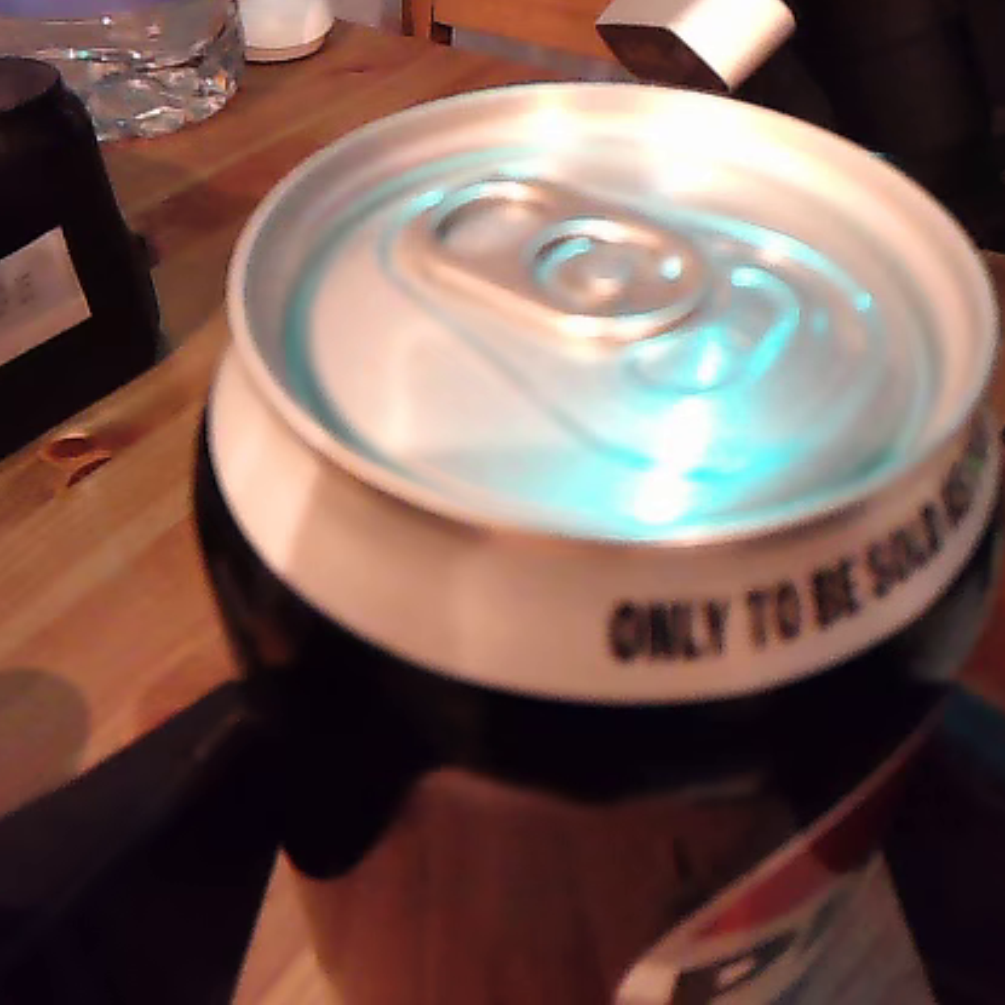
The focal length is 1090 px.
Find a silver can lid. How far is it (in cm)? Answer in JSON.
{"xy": [592, 313], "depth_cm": 7.3}
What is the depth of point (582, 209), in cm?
8.3
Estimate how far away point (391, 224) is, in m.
0.083
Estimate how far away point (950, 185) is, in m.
0.312
